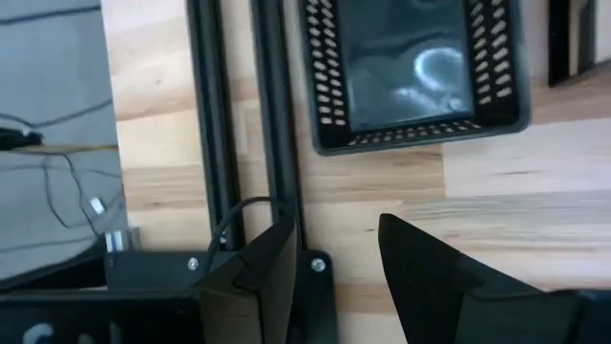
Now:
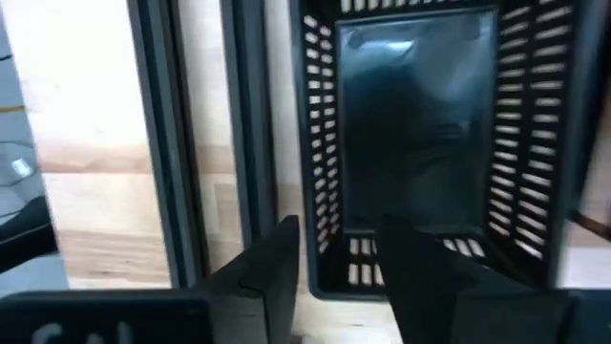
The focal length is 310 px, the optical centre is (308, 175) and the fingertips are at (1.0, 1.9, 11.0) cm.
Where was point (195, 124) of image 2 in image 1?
[229, 61]
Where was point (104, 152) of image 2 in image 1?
[161, 96]
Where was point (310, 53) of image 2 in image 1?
out of view
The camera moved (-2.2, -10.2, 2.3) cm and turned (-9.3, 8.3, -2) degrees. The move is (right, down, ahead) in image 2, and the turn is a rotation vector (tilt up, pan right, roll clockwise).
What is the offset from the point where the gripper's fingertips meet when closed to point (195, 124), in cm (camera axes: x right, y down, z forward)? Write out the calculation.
Same point in image 1: (229, 61)
Lens distortion: small
Corrected for the turn = (229, 61) rotated by (9.3, -8.3, 2) degrees = (176, -12)
Disparity in y = -12 − 124 = -136 px
Pixels from centre = -12 − 175 = -187 px
Depth = (focal length × move down − pixels from centre × move ahead) / disparity = (310 × (-10.2) − (-187) × 2.3) / (-136) = (-3162 − (-430.1)) / (-136) = -2731.9 / (-136) = 20.1 cm
Right of the camera = (x − centre x) × depth / focal length = (195 − 308) × 20.1 / 310 = -7.3 cm
Down from the camera = (y − centre y) × depth / focal length = (124 − 175) × 20.1 / 310 = -3.3 cm
From the fingertips = (right, down, depth) − fingertips = (-7.3, -3.3, 20.1) − (1.0, 1.9, 11.0) = (-8.3, -5.2, 9.1) cm
Between the fingers? no
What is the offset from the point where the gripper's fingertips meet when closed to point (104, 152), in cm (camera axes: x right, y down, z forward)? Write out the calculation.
Same point in image 1: (161, 96)
Lens distortion: small
Corrected for the turn = (161, 96) rotated by (9.3, -8.3, 2) degrees = (94, 23)
Disparity in y = 23 − 152 = -129 px
Pixels from centre = 23 − 175 = -152 px
Depth = (focal length × move down − pixels from centre × move ahead) / disparity = (310 × (-10.2) − (-152) × 2.3) / (-129) = (-3162 − (-349.6)) / (-129) = -2812.4 / (-129) = 21.8 cm
Right of the camera ≈ -14.5 cm
Down from the camera ≈ -1.6 cm
From the fingertips = (right, down, depth) − fingertips = (-14.5, -1.6, 21.8) − (1.0, 1.9, 11.0) = (-15.5, -3.5, 10.8) cm
Between the fingers? no
